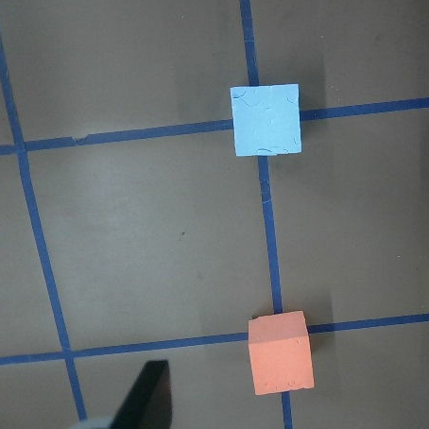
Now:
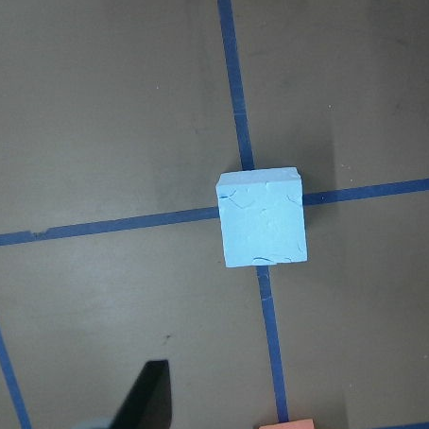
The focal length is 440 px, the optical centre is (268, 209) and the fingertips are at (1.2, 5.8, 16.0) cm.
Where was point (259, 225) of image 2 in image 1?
[263, 121]
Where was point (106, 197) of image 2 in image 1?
[136, 109]
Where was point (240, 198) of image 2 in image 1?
[249, 98]
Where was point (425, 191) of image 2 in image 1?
[399, 111]
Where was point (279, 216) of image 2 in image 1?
[279, 114]
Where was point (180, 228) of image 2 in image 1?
[197, 137]
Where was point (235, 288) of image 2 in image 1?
[241, 191]
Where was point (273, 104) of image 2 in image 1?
[276, 33]
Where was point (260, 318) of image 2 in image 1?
[260, 219]
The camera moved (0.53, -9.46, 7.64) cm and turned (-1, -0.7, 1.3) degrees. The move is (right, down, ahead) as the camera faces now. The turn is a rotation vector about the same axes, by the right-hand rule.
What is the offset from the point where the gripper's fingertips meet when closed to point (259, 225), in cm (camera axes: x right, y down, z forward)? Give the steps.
In image 1: (263, 121)
Lens distortion: small
Without the rotation = (263, 121) rotated by (1, 0.7, -1.3) degrees = (266, 113)
Disparity in y = 113 - 225 = -112 px
Pixels from centre = 113 - 209 = -96 px
Depth = (focal length × move down - pixels from centre × move ahead) / disparity = (440 × (-9.46) - (-96) × 7.64) / (-112) = (-4162.4 - (-733.44)) / (-112) = -3428.96 / (-112) = 30.6 cm
Right of the camera = (x - centre x) × depth / focal length = (259 - 268) × 30.6 / 440 = -0.6 cm
Down from the camera = (y - centre y) × depth / focal length = (225 - 209) × 30.6 / 440 = 1.1 cm
Offset = (right, down, depth) - fingertips = (-0.6, 1.1, 30.6) - (1.2, 5.8, 16.0) = (-1.8, -4.7, 14.6) cm
Between the fingers? no
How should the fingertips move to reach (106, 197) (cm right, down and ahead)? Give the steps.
In image 1: (136, 109)
Lens distortion: small
Without the rotation = (136, 109) rotated by (1, 0.7, -1.3) degrees = (139, 104)
Disparity in y = 104 - 197 = -93 px
Pixels from centre = 104 - 209 = -105 px
Depth = (focal length × move down - pixels from centre × move ahead) / disparity = (440 × (-9.46) - (-105) × 7.64) / (-93) = (-4162.4 - (-802.2)) / (-93) = -3360.2 / (-93) = 36.1 cm
Right of the camera = (x - centre x) × depth / focal length = (106 - 268) × 36.1 / 440 = -13.3 cm
Down from the camera = (y - centre y) × depth / focal length = (197 - 209) × 36.1 / 440 = -1.0 cm
Offset = (right, down, depth) - fingertips = (-13.3, -1.0, 36.1) - (1.2, 5.8, 16.0) = (-14.5, -6.8, 20.1) cm
Between the fingers? no
